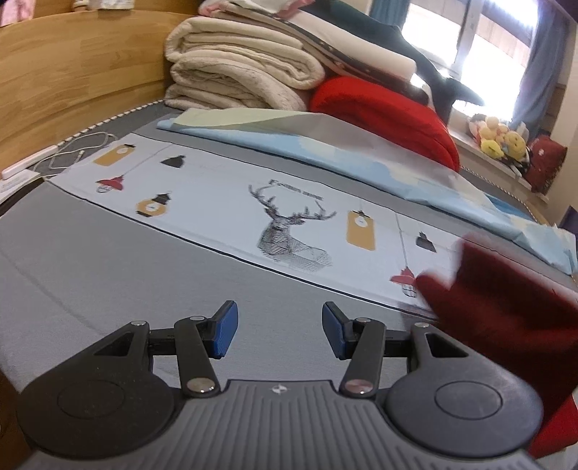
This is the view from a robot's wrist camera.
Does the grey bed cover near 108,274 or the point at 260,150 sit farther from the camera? The point at 260,150 sits farther back.
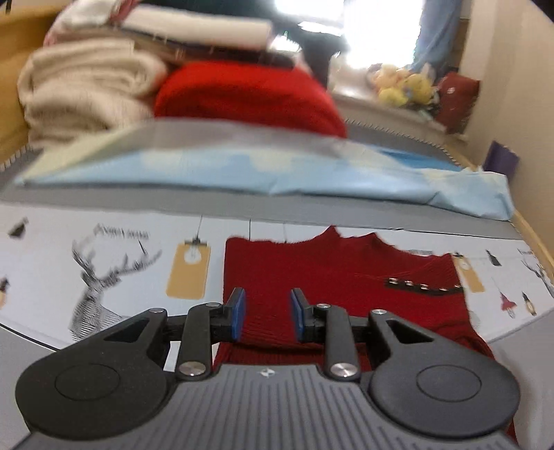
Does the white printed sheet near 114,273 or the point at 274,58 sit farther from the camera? The point at 274,58 sits farther back.
